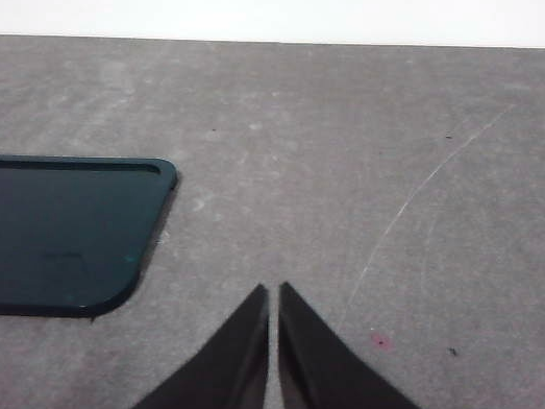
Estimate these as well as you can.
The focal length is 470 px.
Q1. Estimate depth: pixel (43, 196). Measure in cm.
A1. roughly 35.1 cm

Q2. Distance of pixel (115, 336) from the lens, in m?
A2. roughly 0.253 m

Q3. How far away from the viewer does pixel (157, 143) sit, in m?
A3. roughly 0.427 m

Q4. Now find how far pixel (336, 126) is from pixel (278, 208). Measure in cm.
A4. roughly 14.8 cm

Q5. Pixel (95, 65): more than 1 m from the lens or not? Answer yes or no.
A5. no

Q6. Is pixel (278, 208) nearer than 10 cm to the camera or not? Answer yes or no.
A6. no

